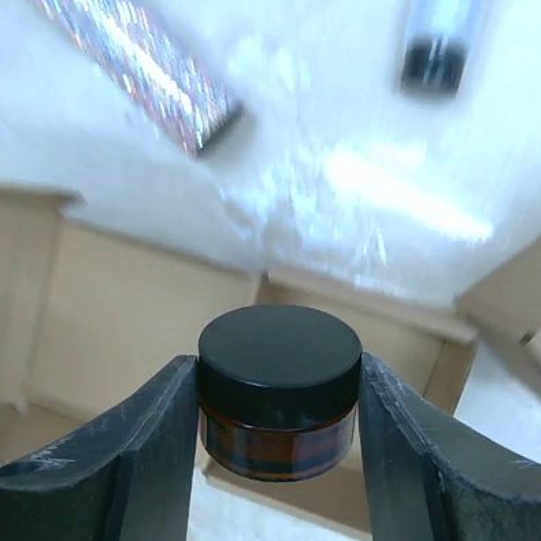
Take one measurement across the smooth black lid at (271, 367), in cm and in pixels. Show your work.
Real size ≈ 4.0 cm
Opposite edges: (199, 367), (359, 367)
Size in the image = 359 − 199 = 160 px
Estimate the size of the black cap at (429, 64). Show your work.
Real size ≈ 2.9 cm
Opposite edges: (405, 61), (461, 69)
Size in the image = √((461 − 405)² + (69 − 61)²) = 57 px
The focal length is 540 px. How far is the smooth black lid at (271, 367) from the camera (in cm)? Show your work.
Depth = focal length × real size / size in the image = 540 × 4.0 / 160 = 13.5 cm
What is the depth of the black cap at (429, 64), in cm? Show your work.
Depth = focal length × real size / size in the image = 540 × 2.9 / 57 = 27.5 cm
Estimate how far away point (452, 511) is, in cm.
6.5
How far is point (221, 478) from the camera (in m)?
0.275
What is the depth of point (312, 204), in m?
0.304
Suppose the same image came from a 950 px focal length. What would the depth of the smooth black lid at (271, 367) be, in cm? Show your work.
Depth = focal length × real size / size in the image = 950 × 4.0 / 160 = 23.8 cm
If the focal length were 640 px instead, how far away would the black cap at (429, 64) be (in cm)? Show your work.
Depth = focal length × real size / size in the image = 640 × 2.9 / 57 = 32.6 cm
